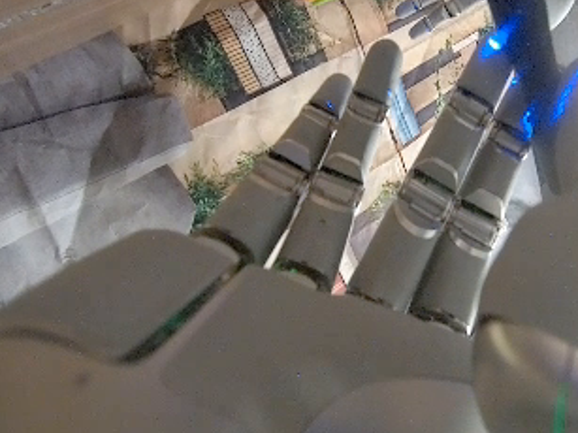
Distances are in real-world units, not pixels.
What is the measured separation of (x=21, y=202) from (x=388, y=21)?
63.1cm

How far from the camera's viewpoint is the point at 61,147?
2.097 ft

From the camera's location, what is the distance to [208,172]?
2.229 feet

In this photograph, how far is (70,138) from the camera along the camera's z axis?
2.105ft

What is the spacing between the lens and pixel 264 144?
71.1 cm

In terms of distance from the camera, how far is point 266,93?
707mm

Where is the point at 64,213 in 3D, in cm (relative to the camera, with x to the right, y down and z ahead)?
(-28.1, -0.6, 65.3)

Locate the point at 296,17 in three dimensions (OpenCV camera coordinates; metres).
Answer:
(0.018, -0.314, 0.720)

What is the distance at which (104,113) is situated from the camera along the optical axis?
2.129 ft

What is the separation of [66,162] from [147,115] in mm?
112

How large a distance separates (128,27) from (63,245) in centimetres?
28.4

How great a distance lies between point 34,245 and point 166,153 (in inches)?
7.34

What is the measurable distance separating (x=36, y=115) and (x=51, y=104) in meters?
0.021

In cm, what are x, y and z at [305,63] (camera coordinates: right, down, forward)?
(3.4, -24.6, 72.9)

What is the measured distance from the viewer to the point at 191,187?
672 millimetres

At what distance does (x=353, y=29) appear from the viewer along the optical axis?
758mm

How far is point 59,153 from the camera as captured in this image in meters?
0.637

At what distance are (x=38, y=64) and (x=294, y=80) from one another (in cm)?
33.3
